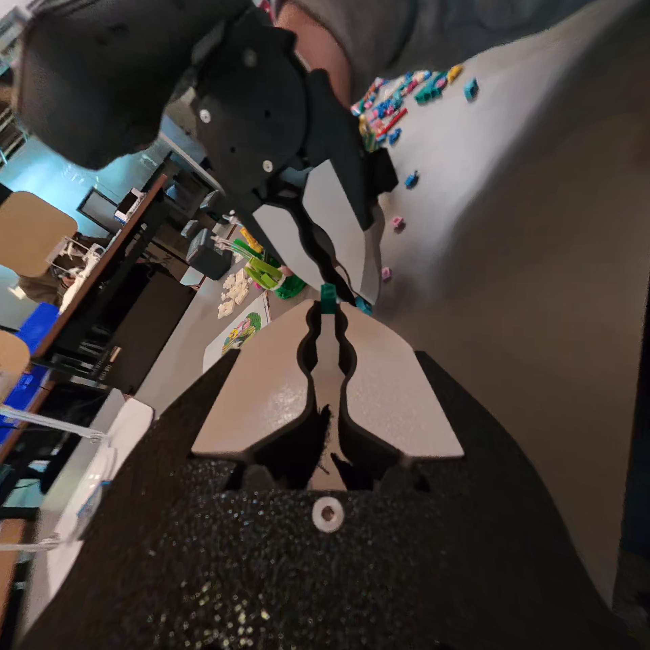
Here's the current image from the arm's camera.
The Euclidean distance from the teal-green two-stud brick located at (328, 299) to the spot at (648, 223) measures 6 in.
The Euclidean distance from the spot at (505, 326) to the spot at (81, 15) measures 8 in.
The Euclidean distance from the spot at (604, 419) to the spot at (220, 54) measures 9 in.
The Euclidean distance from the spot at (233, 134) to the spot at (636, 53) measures 10 in.
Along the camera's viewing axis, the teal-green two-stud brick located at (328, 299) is 5 in out.
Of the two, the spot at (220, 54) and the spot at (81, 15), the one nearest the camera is the spot at (81, 15).
